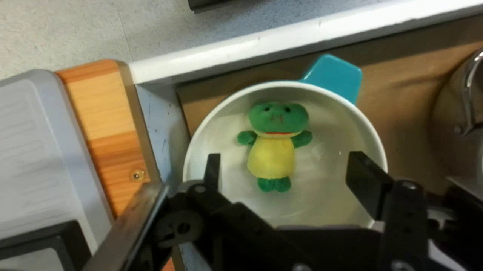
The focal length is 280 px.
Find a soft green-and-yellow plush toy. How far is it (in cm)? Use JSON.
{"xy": [279, 119], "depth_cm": 18.2}
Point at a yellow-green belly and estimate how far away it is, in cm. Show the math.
Pixel: (272, 153)
Edge pixels: (248, 157), (294, 158)
Size in pixels = sqrt((294 - 248)**2 + (158 - 157)**2) = 46 px
Actual size ~ 3.3 cm
Distance from the camera = focal length * actual size / size in pixels = 280 * 3.3 / 46 = 20.1 cm
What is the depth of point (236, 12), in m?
0.681
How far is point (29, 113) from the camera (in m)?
0.132
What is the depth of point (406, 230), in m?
0.080
